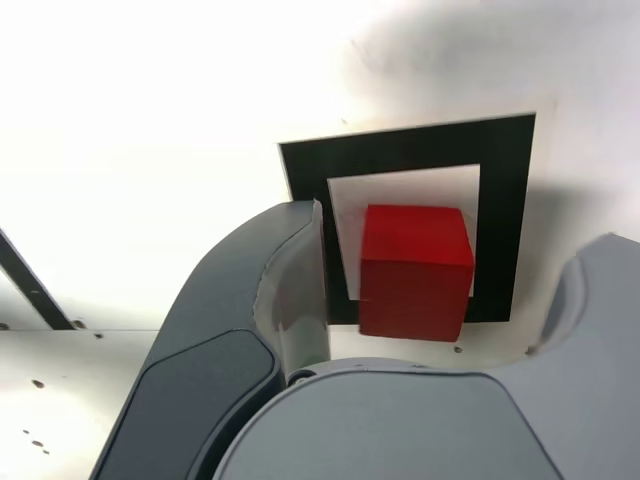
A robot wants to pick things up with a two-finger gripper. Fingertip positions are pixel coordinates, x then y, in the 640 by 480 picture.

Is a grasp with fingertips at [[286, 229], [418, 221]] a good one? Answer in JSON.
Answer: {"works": false, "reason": "finger_hits_object"}

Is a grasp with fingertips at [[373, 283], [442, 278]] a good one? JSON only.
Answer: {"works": false, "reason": "too_narrow"}

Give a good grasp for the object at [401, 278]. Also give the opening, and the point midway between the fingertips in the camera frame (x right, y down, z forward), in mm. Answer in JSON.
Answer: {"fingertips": [[338, 252], [481, 258]], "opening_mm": 62, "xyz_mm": [40, 6, 171]}

